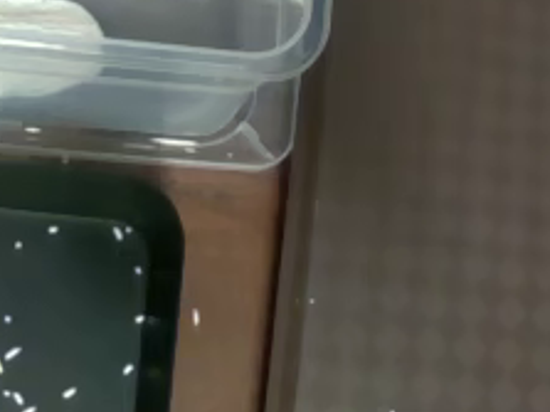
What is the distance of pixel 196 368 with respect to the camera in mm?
313

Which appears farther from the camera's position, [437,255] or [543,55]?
[543,55]

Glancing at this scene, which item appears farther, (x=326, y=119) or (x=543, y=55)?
(x=543, y=55)

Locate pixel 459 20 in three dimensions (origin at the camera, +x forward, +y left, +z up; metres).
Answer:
(0.374, -0.084, 0.084)

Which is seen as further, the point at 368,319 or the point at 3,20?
the point at 368,319

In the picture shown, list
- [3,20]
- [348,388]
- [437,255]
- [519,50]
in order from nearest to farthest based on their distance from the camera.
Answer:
[3,20] → [348,388] → [437,255] → [519,50]

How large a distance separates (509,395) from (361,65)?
0.512 feet

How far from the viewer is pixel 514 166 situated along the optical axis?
0.364m

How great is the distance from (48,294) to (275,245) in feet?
0.306

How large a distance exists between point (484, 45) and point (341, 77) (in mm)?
72

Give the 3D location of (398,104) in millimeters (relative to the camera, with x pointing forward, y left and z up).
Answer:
(358, -54, 44)

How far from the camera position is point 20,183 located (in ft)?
1.016

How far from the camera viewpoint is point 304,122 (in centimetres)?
34.5

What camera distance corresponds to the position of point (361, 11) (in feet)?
1.195

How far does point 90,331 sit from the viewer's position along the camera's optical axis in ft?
1.008

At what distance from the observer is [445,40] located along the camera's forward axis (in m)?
0.370

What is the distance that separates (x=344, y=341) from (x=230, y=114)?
0.338 feet

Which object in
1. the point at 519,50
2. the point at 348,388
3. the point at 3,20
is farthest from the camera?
the point at 519,50

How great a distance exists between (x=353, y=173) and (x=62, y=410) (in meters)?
0.154

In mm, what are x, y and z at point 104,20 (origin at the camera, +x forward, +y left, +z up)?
(338, 71, 77)

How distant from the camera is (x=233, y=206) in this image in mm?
332

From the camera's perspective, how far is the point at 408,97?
360 mm

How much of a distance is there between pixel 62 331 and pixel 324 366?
0.105m
